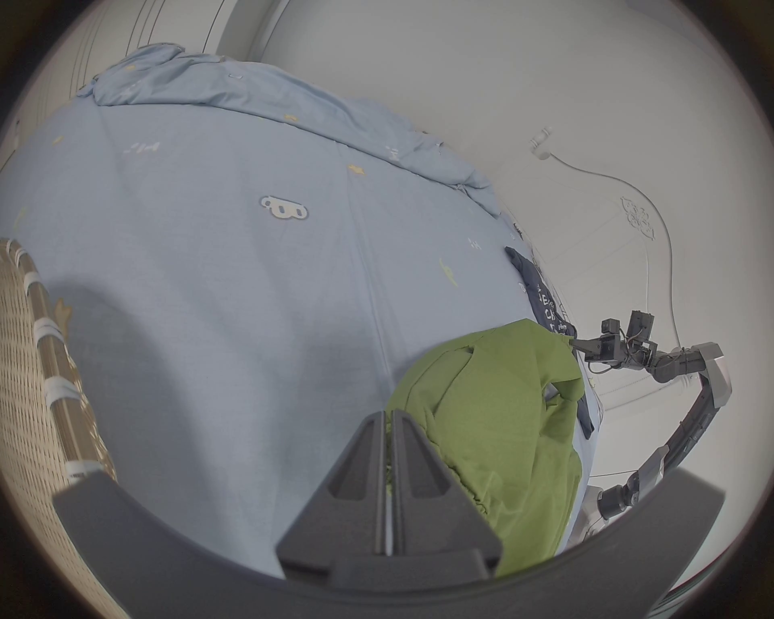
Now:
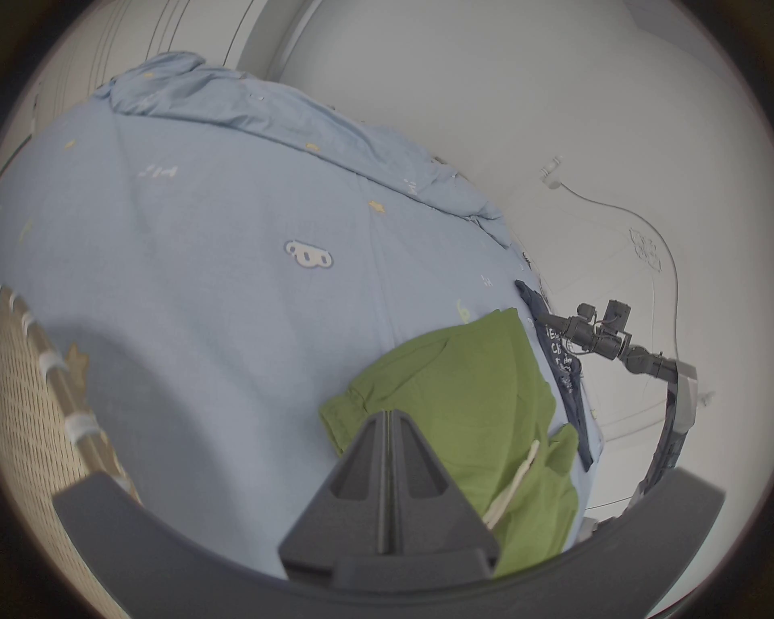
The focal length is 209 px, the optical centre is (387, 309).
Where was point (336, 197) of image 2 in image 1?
[314, 161]
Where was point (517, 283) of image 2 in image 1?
[507, 249]
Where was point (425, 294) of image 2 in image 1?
[406, 249]
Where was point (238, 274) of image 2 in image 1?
[214, 225]
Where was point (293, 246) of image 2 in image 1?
[268, 200]
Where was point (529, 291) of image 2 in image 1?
[521, 258]
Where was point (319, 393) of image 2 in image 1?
[291, 333]
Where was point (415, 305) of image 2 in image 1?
[396, 257]
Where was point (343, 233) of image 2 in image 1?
[320, 191]
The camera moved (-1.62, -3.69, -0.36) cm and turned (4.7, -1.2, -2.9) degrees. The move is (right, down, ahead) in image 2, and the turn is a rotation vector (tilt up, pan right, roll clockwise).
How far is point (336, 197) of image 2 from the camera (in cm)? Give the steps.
Same point in image 1: (314, 161)
Lens distortion: too large to triangulate
Depth by eye ≈ 28.6 cm
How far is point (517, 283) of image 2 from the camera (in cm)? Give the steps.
Same point in image 1: (507, 249)
Lens distortion: too large to triangulate
Depth by eye ≈ 62.1 cm
